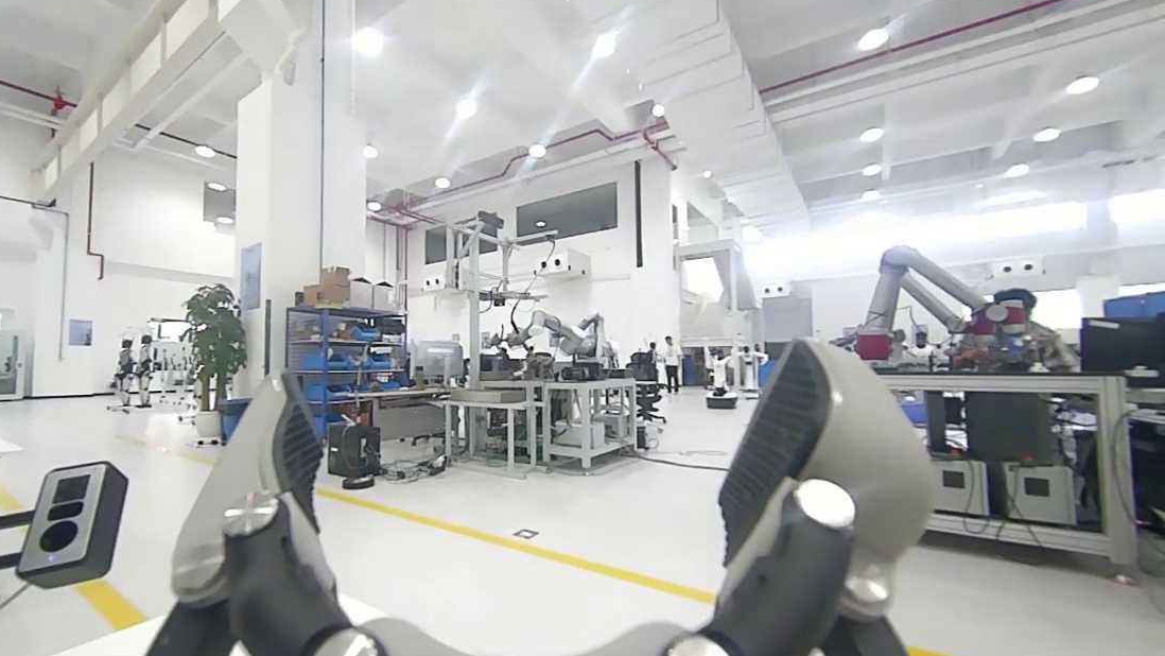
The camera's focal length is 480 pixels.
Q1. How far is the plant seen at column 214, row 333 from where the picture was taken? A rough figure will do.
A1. 5.0 metres.

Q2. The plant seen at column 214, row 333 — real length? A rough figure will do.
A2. 1.2 metres.

